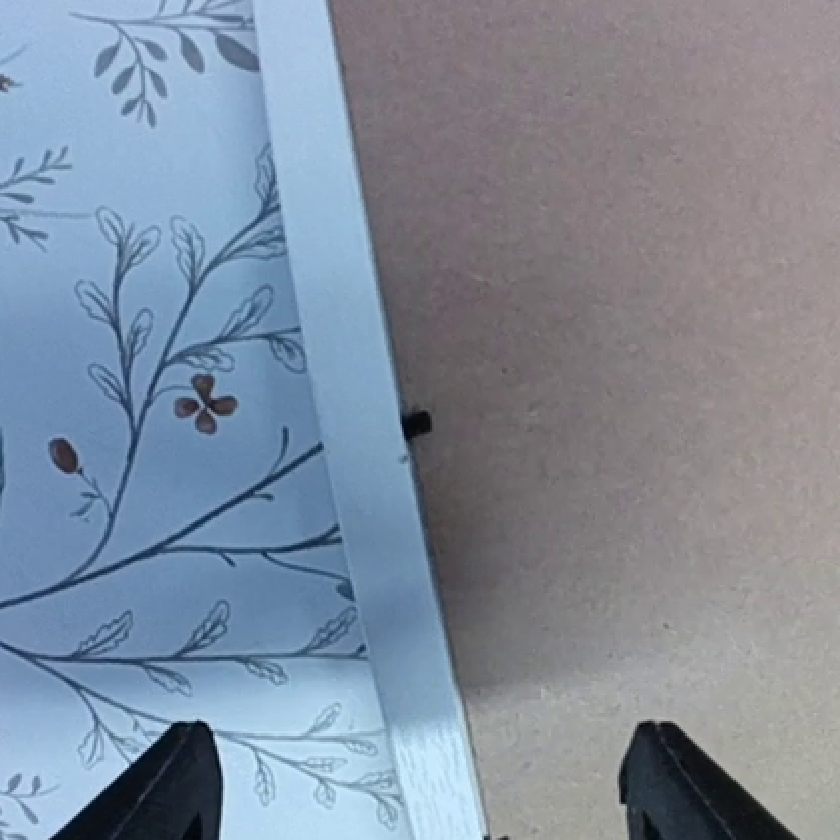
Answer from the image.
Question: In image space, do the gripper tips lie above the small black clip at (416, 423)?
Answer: No.

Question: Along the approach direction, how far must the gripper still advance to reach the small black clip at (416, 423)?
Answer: Roughly 61 mm.

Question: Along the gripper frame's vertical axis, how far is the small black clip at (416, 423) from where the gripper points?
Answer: Up 27 mm.

